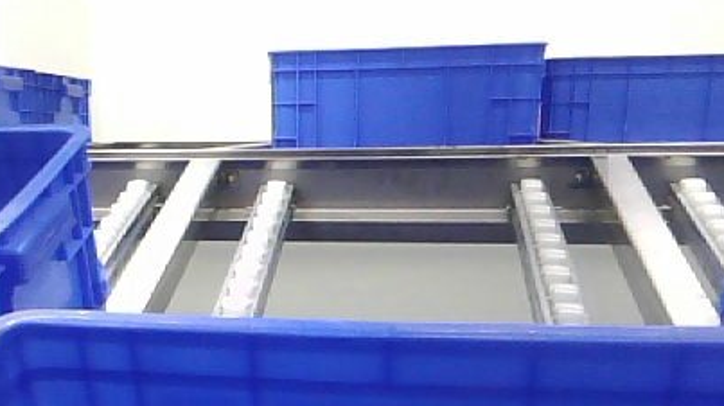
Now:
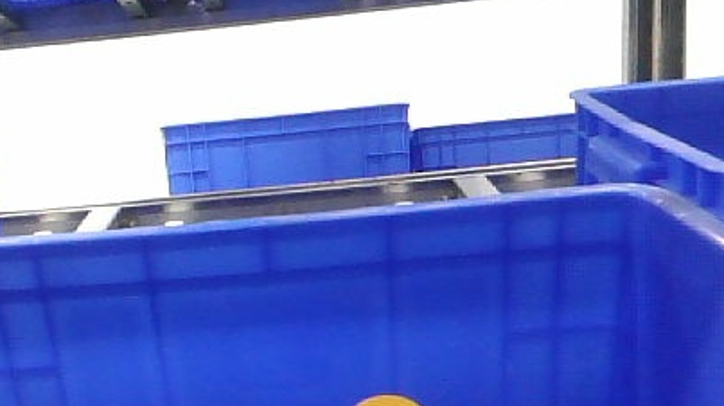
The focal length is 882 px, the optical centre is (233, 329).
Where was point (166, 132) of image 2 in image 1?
[274, 57]
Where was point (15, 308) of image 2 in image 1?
[106, 387]
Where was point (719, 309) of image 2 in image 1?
out of view
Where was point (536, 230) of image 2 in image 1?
[712, 375]
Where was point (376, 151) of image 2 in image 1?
[503, 95]
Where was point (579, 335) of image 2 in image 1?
out of view
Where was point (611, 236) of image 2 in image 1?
out of view
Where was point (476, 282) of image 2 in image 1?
out of view
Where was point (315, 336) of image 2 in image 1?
out of view
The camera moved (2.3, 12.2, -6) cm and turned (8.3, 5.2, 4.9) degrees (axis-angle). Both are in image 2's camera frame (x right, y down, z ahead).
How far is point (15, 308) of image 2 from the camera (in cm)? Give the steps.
In image 1: (106, 387)
Lens distortion: small
Corrected for the turn = (106, 387) rotated by (-8.3, -5.2, -4.9) degrees = (31, 534)
Disparity in y = 534 - 308 = 226 px
Pixels from centre = 534 - 329 = 205 px
Depth = (focal length * move down - pixels from centre * move ahead) / disparity = (882 * 12.2 - 205 * (-6)) / 226 = (10760.4 - (-1230)) / 226 = 11990.4 / 226 = 53.1 cm
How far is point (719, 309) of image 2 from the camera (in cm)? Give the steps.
In image 1: out of view, so can't triangulate
Estimated depth ~ 40.4 cm
